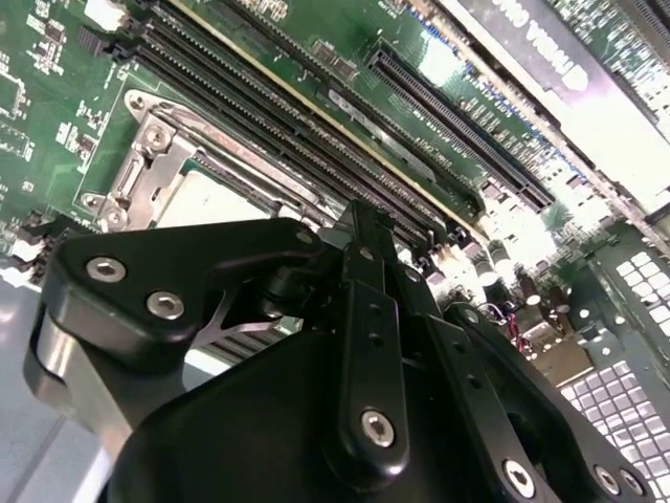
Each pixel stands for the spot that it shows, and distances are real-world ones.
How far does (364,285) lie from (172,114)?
0.105 metres

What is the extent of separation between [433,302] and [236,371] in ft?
0.214

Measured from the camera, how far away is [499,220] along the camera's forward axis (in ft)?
0.581

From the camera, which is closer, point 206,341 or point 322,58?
point 206,341

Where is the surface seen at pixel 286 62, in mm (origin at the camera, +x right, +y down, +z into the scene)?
(-15, -58, 128)

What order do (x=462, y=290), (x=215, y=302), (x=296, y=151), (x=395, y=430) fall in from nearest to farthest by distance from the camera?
(x=395, y=430) → (x=215, y=302) → (x=296, y=151) → (x=462, y=290)

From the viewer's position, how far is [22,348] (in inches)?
7.43

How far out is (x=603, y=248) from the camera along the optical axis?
181 mm

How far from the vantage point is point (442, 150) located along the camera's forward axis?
0.160m

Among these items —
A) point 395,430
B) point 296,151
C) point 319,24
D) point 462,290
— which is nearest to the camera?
point 395,430

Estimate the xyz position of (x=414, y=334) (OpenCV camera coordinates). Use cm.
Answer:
(2.0, 2.1, 10.1)

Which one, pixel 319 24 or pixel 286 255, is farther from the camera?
pixel 319 24

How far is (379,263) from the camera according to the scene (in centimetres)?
12.0

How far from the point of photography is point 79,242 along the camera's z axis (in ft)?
0.243

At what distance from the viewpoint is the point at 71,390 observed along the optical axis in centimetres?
7.4

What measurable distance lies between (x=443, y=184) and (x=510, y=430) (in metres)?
0.102

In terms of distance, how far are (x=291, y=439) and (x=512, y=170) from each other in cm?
12.8

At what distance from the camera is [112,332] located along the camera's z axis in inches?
2.64

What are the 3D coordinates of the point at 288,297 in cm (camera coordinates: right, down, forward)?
(-1.2, 1.2, 10.8)

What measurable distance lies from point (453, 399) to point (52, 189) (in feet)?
0.613

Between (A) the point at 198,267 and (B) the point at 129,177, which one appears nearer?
(A) the point at 198,267

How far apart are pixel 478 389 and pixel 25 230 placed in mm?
187

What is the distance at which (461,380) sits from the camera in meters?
0.081
